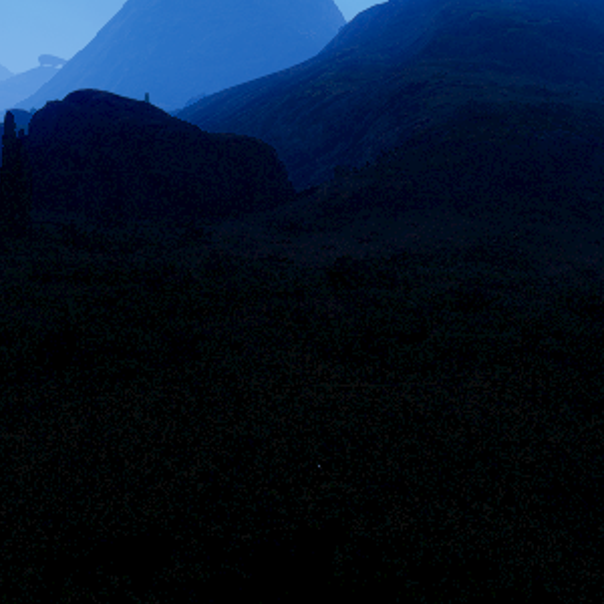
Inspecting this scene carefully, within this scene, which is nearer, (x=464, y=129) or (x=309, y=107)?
(x=464, y=129)

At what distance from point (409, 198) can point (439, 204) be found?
47.2 inches

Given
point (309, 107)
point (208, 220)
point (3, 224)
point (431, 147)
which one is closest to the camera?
point (3, 224)

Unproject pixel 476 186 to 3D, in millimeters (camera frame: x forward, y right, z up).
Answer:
(25940, 7175, 4772)

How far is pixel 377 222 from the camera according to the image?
74.6 feet

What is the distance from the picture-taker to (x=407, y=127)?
33.9 metres

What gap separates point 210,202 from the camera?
25.4 meters

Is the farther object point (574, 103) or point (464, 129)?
point (574, 103)

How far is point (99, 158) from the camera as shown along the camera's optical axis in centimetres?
2549

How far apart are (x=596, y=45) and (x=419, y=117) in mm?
32977

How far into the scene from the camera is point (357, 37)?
76304mm

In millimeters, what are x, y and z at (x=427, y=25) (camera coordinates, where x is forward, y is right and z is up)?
(66399, 13305, 29263)

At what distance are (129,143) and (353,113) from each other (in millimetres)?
23118

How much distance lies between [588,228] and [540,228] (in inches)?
97.8

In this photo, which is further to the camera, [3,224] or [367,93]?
[367,93]

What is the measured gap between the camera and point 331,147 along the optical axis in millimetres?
44488

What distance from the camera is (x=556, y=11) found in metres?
62.3

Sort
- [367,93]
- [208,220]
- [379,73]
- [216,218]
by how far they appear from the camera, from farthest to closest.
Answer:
[379,73], [367,93], [216,218], [208,220]

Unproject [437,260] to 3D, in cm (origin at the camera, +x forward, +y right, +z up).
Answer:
(1630, 350, 107)

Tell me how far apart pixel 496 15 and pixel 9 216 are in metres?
58.7

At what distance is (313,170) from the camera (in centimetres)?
4422

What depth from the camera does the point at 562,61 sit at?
52.2 m

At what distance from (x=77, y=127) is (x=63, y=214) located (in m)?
4.11
